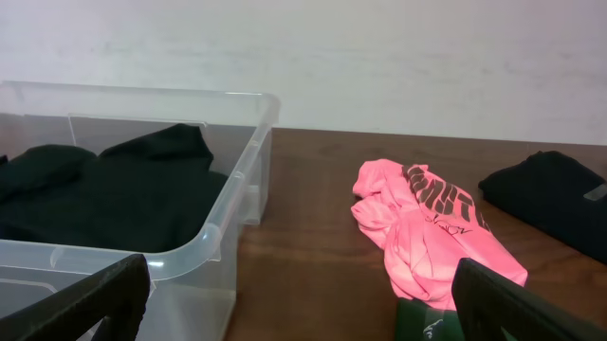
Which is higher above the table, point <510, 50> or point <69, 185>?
point <510, 50>
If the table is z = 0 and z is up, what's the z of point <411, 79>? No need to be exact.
0.11m
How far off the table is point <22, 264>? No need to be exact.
0.13m
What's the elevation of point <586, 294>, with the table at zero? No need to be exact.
0.00m
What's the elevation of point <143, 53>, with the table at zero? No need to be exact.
0.14m
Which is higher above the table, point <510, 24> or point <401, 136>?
point <510, 24>
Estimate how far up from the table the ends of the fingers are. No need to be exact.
0.17m
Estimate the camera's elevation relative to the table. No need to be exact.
0.25m
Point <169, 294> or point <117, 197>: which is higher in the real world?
point <169, 294>
